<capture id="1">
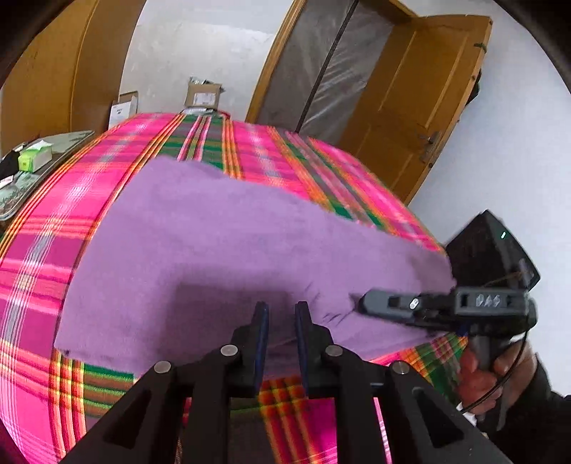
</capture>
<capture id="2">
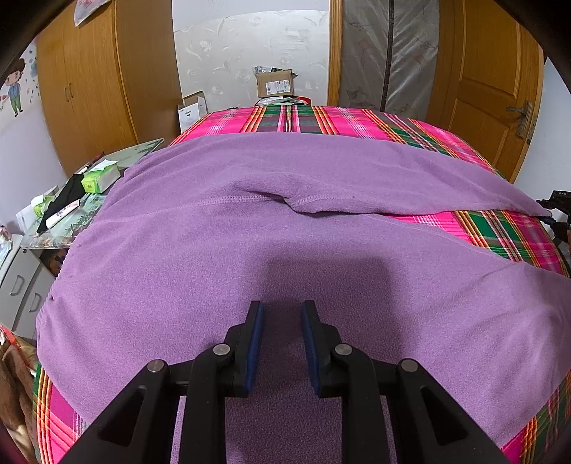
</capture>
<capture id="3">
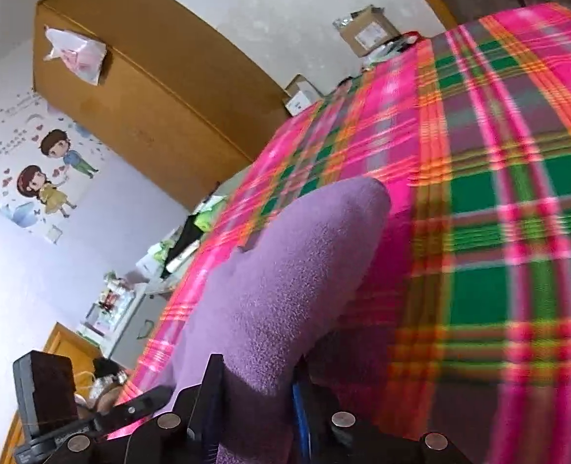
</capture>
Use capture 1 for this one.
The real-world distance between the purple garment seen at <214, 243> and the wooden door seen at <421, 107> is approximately 50.8 inches.
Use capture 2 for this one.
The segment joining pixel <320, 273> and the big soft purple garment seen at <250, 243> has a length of 2.1 inches.
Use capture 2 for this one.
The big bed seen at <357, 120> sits 15.9 inches from the camera.
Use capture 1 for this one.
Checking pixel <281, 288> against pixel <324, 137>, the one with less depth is pixel <281, 288>.
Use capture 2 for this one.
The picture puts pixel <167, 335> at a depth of 4.4 inches.
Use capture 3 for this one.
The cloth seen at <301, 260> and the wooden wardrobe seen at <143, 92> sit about 56.0 inches from each other.
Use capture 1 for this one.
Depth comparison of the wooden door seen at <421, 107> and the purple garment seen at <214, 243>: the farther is the wooden door.
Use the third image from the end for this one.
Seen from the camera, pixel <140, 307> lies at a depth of 4.5 inches.
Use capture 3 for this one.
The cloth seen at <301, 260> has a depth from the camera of 5.2 inches.
